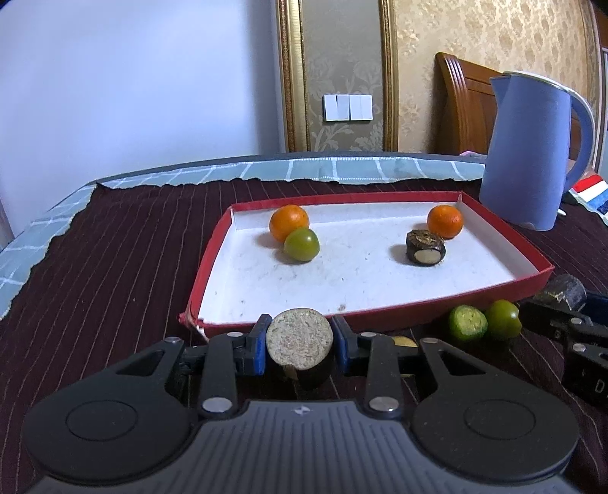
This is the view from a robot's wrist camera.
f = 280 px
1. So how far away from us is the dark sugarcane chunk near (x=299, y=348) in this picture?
Roughly 4.7 inches.
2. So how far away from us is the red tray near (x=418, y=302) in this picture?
Roughly 7.1 inches.
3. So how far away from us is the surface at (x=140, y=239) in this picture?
Roughly 13.7 inches.
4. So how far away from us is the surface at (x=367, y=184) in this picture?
Roughly 18.8 inches.
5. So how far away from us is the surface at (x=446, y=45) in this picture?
Roughly 32.6 inches.
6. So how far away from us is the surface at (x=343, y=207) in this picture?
Roughly 13.6 inches.
